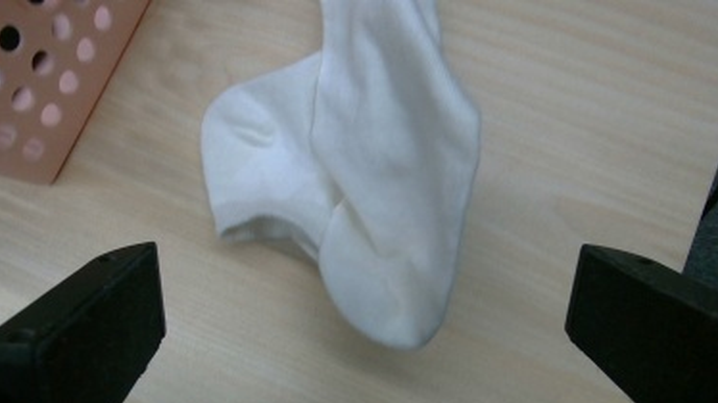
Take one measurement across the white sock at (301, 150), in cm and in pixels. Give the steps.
Real span ≈ 11.8 cm
Endpoints: (202, 131), (471, 185)
Apparent span = √((471 − 202)² + (185 − 131)²) = 274 px
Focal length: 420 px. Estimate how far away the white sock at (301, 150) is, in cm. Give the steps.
Depth = focal length × real span ÷ apparent span = 420 × 11.8 ÷ 274 = 18.1 cm
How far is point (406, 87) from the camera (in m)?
0.18
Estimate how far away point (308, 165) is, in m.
0.18
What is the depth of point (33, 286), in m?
0.18
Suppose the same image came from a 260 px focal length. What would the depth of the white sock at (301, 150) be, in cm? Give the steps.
Depth = focal length × real span ÷ apparent span = 260 × 11.8 ÷ 274 = 11.2 cm
